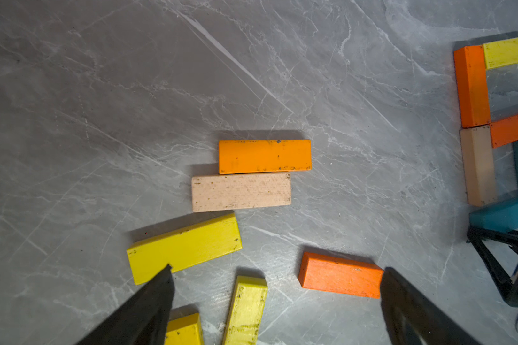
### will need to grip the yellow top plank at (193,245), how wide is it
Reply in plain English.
I'd put it at 0.032 metres.

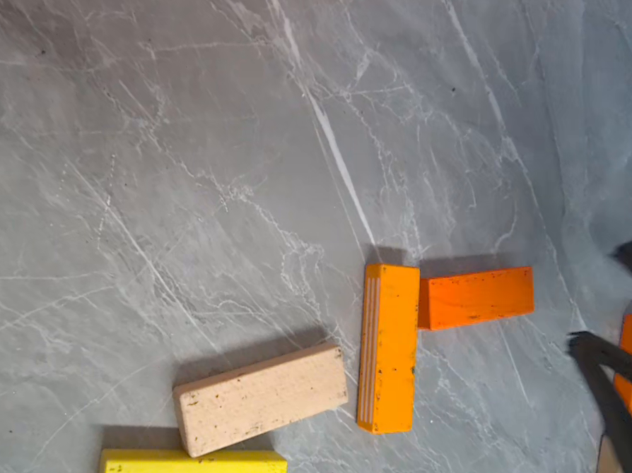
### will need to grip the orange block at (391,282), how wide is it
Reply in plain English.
I'd put it at 0.031 metres.

